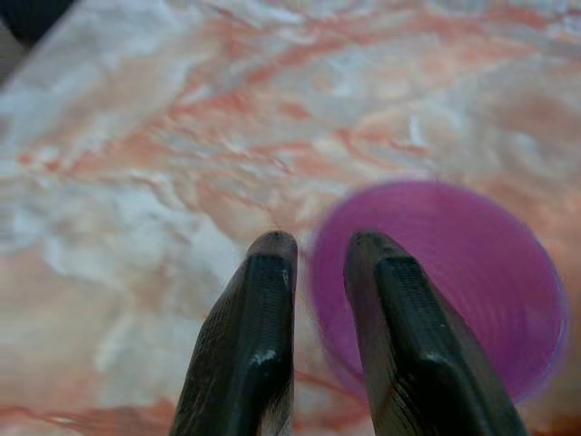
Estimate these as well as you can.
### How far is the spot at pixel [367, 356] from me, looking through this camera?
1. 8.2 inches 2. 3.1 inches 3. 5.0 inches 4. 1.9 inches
2. 3.1 inches

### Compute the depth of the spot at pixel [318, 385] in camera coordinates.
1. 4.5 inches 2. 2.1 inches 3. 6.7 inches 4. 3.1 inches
3. 6.7 inches

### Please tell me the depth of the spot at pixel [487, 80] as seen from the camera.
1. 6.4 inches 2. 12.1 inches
2. 12.1 inches

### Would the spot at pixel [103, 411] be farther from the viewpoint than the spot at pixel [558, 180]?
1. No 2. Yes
1. No

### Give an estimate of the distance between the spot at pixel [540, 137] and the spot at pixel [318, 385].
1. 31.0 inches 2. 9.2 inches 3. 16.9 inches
2. 9.2 inches

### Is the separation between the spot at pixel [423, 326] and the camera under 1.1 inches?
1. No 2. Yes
1. No

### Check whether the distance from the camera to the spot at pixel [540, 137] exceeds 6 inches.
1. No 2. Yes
2. Yes

